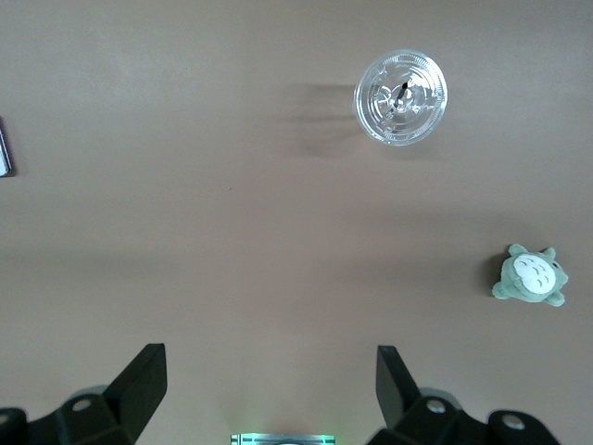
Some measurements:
What distance is there between pixel (x=317, y=31) and pixel (x=337, y=273) in cm?
Answer: 36.2
Between pixel (x=242, y=417) and pixel (x=274, y=33), which is further from where the shot was taken?
Answer: pixel (x=242, y=417)
Measure the straight-line distance from pixel (x=274, y=33) to pixel (x=306, y=324). I need it in cm.
Answer: 45.3
Estimate the distance from the camera to pixel (x=456, y=426). I need it in cm.
Answer: 9.7
Work out which of pixel (x=337, y=273) and pixel (x=317, y=31) is closer to the camera.
Answer: pixel (x=317, y=31)
Depth of pixel (x=12, y=184) from the viewer in cm?
Answer: 53.8
Depth estimate for pixel (x=306, y=324), please. I need it in cm.
Answer: 61.3
